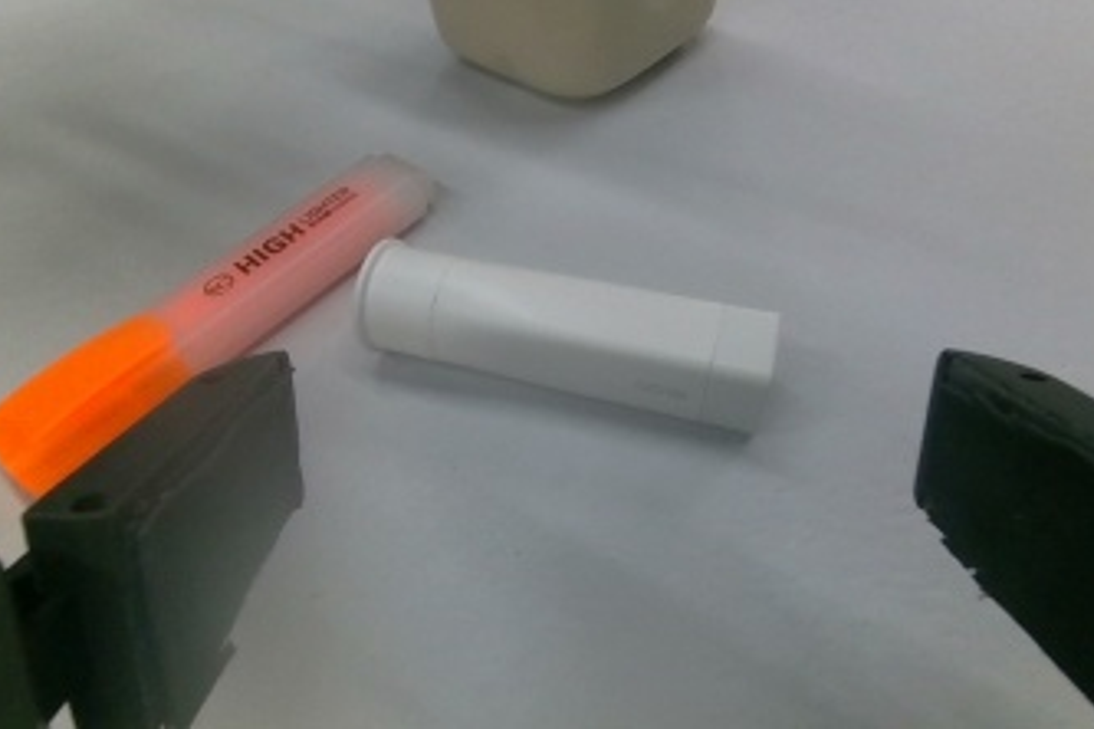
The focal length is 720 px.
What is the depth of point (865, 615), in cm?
12.3
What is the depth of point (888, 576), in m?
0.127
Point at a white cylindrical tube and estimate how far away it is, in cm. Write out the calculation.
Location: (675, 356)
Edges: (359, 292), (772, 375)
Size in pixels = sqrt((772 - 359)^2 + (375 - 292)^2) = 421 px
Real size: about 8.7 cm
Distance from the camera = focal length * real size / size in pixels = 720 * 8.7 / 421 = 14.9 cm
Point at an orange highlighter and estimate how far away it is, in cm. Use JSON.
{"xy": [64, 415], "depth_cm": 14.9}
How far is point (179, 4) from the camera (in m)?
0.319
